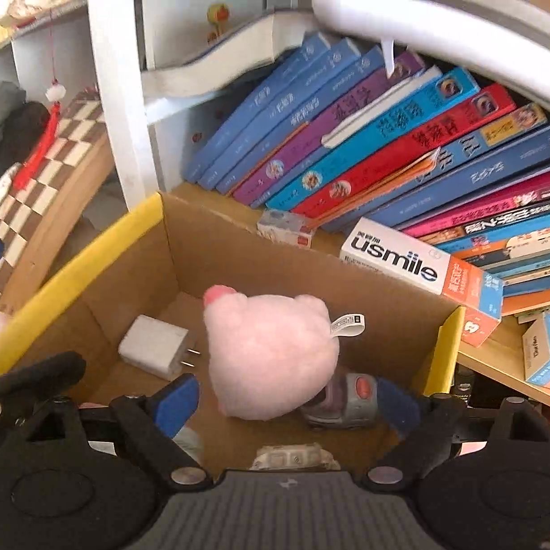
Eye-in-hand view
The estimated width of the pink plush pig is 0.07 metres.
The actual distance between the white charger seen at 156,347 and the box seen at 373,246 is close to 0.19 metres.
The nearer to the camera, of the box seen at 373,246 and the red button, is the red button.
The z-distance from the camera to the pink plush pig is 0.17 metres.
